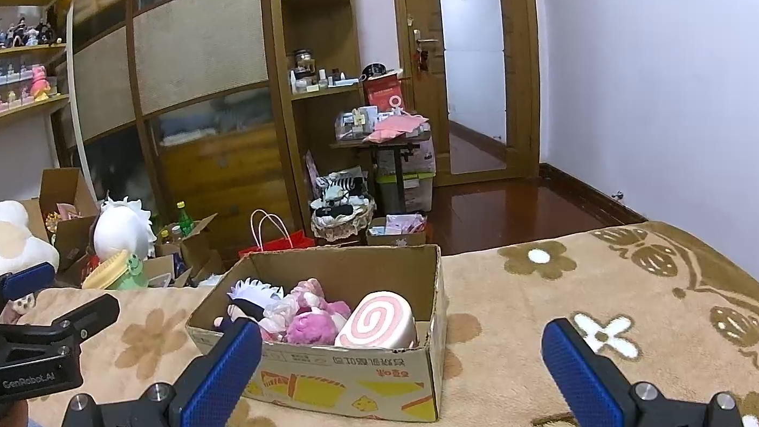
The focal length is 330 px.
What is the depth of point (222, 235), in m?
1.472
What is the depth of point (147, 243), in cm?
86.8
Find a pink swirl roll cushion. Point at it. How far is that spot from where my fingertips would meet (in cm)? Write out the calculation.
Where the fingertips would meet: at (405, 316), depth: about 12.9 cm
Pink swirl roll cushion: at (380, 323), depth: about 26.5 cm
Ahead = object depth - fingertip depth = 26.5 - 12.9 = 13.6 cm
Right of the fingertips: about -1.9 cm
Down from the fingertips: about 4.4 cm
Distance = sqrt(ahead^2 + right^2 + down^2) = sqrt(13.6^2 + (-1.9)^2 + 4.4^2) = 14.4 cm
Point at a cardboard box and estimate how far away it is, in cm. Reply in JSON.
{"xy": [374, 384], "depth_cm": 24.9}
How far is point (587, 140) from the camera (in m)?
1.662
